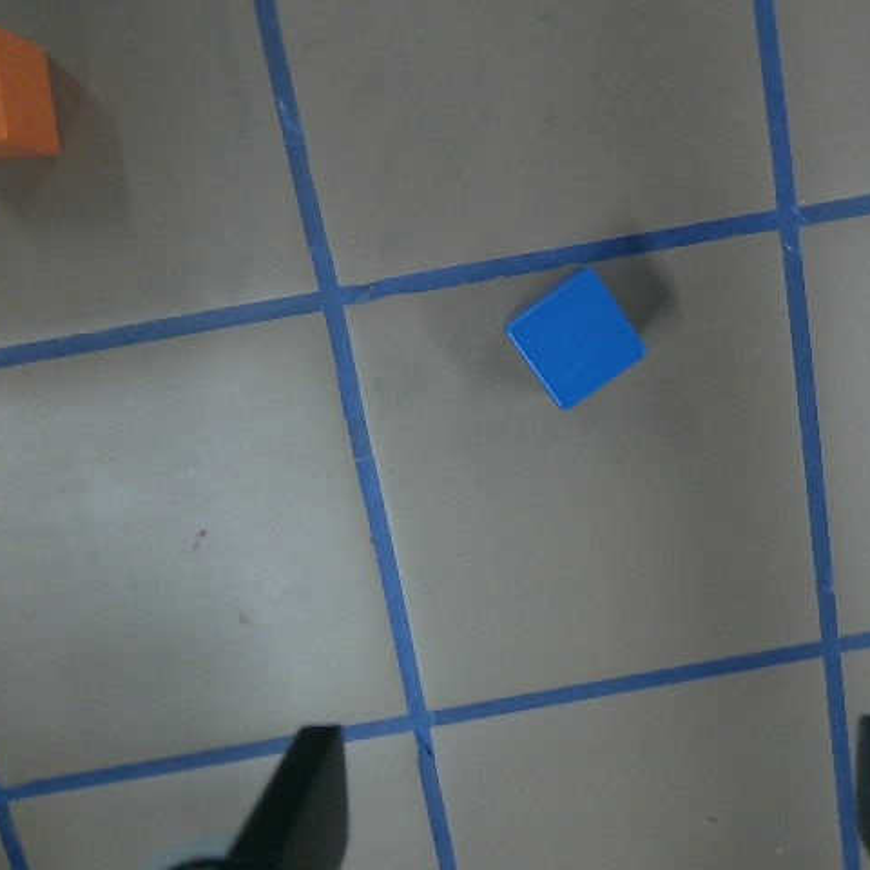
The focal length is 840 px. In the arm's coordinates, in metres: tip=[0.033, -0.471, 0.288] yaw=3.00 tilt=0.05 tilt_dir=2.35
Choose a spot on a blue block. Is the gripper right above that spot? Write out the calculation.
Blue block: pixel (575, 336)
Where the gripper would land: (535, 466)
Error right in the image ≈ 0.018 m
Error up in the image ≈ 0.070 m
Image right, in the arm's axes = (cos(yaw), sin(yaw)) = (cos(3.00), sin(3.00)) = (-0.990, 0.141)
Image up, in the arm's axes = (-sin(yaw), cos(yaw)) = (-0.141, -0.990)
Move = error right · image right + error up · image up = 0.018 · (-0.990, 0.141) + 0.070 · (-0.141, -0.990) = (-0.028, -0.067) m
Target = tip + move = (0.033, -0.471) + (-0.028, -0.067) = (0.005, -0.538) m
Distance to move = √((-0.028)² + (-0.067)²) = 0.073 m
Lined up (within 0.02 m)? 0.073 ≥ 0.02, so no
